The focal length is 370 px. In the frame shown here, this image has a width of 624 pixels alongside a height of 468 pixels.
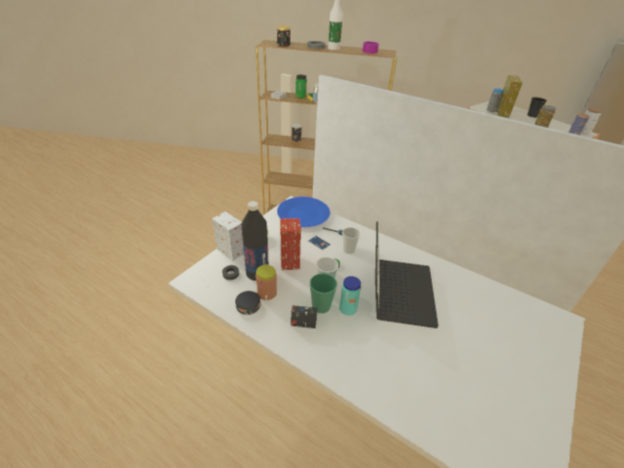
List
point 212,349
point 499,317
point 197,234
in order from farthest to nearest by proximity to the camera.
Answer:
1. point 197,234
2. point 212,349
3. point 499,317

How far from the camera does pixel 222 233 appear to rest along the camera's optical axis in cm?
138.4

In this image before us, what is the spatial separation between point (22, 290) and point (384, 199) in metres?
2.30

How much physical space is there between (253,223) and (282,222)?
0.15 m

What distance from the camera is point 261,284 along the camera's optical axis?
4.044ft

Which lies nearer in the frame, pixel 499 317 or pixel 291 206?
pixel 499 317

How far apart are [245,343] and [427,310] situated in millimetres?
1184

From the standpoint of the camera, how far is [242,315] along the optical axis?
123.1 centimetres

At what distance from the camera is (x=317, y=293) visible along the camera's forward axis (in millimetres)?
1179

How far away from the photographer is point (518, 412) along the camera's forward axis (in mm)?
1011

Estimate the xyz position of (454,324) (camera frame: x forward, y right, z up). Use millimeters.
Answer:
(1241, 480, -303)

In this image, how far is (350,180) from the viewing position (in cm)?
183.8

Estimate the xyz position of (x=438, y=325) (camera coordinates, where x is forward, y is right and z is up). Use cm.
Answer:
(122.0, 41.7, -30.1)

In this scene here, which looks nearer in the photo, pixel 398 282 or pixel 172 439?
pixel 398 282

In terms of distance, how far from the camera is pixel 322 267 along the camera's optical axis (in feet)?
4.35

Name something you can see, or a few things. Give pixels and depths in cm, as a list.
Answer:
- plate [304, 211]: 171.4 cm
- jar [266, 282]: 122.5 cm
- bottle [254, 241]: 123.9 cm
- box [290, 244]: 132.9 cm

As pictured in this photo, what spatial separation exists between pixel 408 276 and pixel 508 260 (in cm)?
51.2

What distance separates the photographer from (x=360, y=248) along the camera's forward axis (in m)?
1.53
